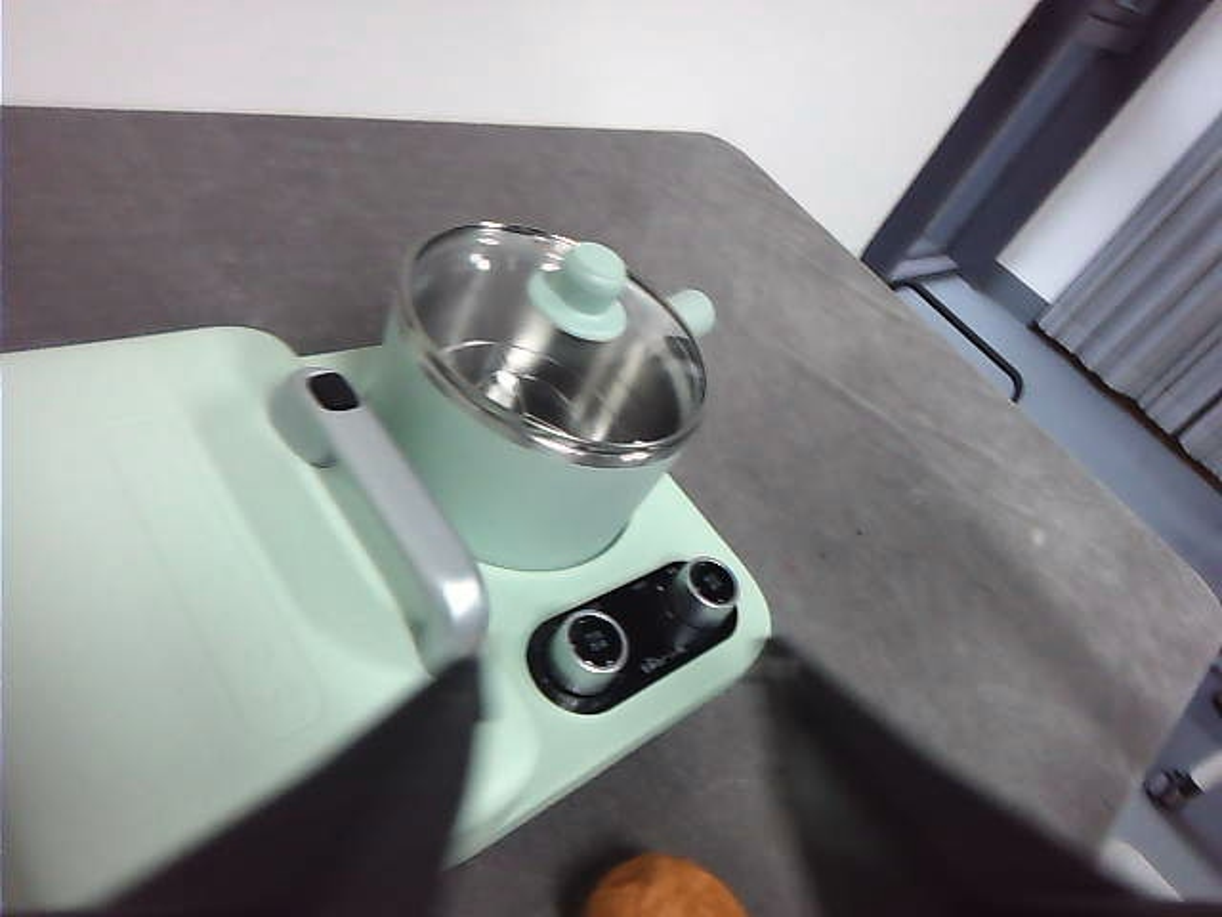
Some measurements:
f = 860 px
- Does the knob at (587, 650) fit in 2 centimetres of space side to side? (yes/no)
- no
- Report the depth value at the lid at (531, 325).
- approx. 41.9 centimetres
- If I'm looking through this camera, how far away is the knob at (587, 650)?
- approx. 38.2 centimetres
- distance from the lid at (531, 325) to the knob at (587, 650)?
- approx. 15.6 centimetres
